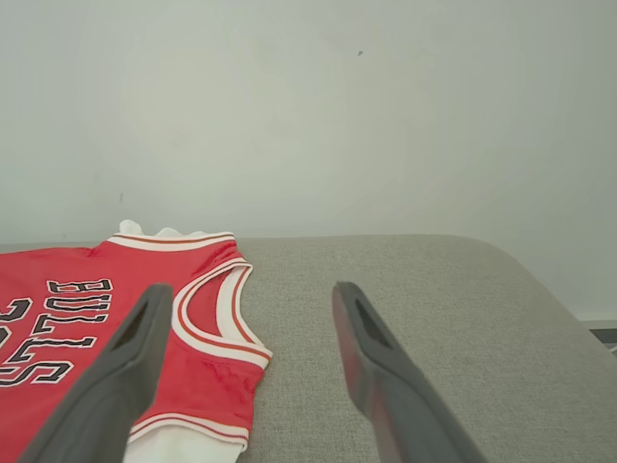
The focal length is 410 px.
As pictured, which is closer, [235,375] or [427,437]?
[427,437]

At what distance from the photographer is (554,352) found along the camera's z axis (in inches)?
13.55

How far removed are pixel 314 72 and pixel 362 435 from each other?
0.478m

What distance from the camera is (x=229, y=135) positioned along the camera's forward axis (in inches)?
23.82

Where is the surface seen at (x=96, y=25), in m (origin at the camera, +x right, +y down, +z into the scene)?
(-0.285, -0.280, 0.527)

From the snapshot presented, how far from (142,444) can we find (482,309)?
308 mm

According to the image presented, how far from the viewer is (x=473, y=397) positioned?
0.292 m

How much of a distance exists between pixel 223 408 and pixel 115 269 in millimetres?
225

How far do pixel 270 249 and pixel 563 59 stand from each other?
1.617 ft

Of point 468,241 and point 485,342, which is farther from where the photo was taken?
point 468,241

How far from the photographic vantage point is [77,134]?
584 millimetres

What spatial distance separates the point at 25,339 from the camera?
0.301 m

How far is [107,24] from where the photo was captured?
0.528 m

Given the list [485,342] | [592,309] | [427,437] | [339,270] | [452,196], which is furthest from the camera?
[592,309]

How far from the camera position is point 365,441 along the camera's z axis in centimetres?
25.3

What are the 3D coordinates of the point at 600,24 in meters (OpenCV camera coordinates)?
(0.394, -0.280, 0.590)

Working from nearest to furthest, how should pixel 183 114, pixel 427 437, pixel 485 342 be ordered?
pixel 427 437 < pixel 485 342 < pixel 183 114

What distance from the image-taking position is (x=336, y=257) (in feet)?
1.488

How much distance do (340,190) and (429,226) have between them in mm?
163

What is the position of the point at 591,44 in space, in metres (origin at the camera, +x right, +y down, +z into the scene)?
(0.388, -0.256, 0.599)

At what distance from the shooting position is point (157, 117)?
584 millimetres

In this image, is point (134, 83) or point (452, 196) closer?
point (134, 83)

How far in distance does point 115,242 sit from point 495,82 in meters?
0.555
